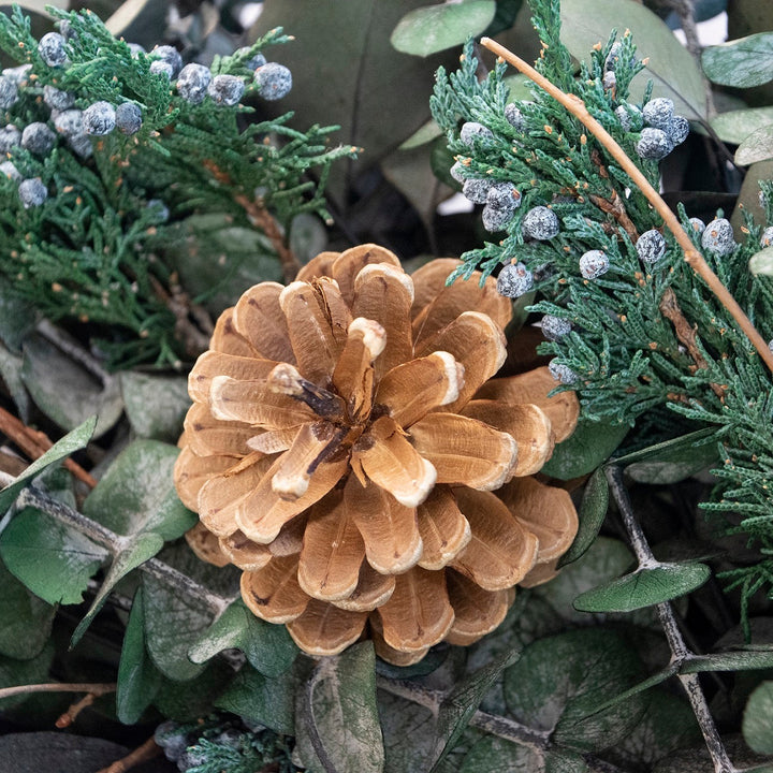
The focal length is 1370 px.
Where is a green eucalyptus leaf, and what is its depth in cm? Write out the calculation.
Pixel: (644, 587)
Edges: (574, 606), (710, 570)
Apparent size = sqrt((710 - 574)^2 + (606 - 570)^2) = 141 px
True size: about 2.4 cm
Depth = focal length * true size / apparent size = 1370 * 2.4 / 141 = 23.3 cm
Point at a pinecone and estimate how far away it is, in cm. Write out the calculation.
Pixel: (375, 457)
Edges: (275, 283), (471, 641)
Apparent size = sqrt((471 - 275)^2 + (641 - 283)^2) = 408 px
True size: about 7.1 cm
Depth = focal length * true size / apparent size = 1370 * 7.1 / 408 = 23.8 cm
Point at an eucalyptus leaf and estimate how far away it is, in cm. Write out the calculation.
Pixel: (135, 669)
Edges: (133, 724), (140, 588)
Apparent size = sqrt((140 - 133)^2 + (724 - 588)^2) = 136 px
True size: about 2.5 cm
Depth = focal length * true size / apparent size = 1370 * 2.5 / 136 = 25.2 cm
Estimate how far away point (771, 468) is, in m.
0.23
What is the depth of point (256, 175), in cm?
27.5
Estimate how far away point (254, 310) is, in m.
0.25
